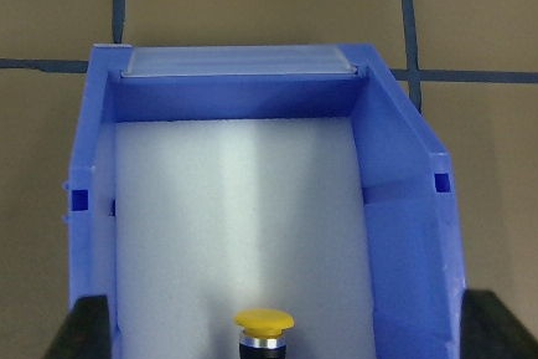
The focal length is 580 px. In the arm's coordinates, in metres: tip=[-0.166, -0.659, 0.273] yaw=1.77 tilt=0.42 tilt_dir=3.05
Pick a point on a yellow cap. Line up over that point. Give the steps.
Yellow cap: at (259, 322)
Where the gripper would land: (217, 287)
Gap right in the image ~ 0.023 m
Gap up in the image ~ -0.020 m
Image right, in the arm's axes = (cos(yaw), sin(yaw)) = (cos(1.77), sin(1.77)) = (-0.198, 0.980)
Image up, in the arm's axes = (-sin(yaw), cos(yaw)) = (-0.980, -0.198)
Move = gap right * image right + gap up * image up = 0.023 * (-0.198, 0.980) + (-0.020) * (-0.980, -0.198) = (0.015, 0.026) m
Goal = tip + move = (-0.166, -0.659) + (0.015, 0.026) = (-0.151, -0.633) m
Distance to move = sqrt(0.015**2 + 0.026**2) = 0.030 m
Lined up before the move (within 0.02 m)? 0.030 >= 0.02, so no
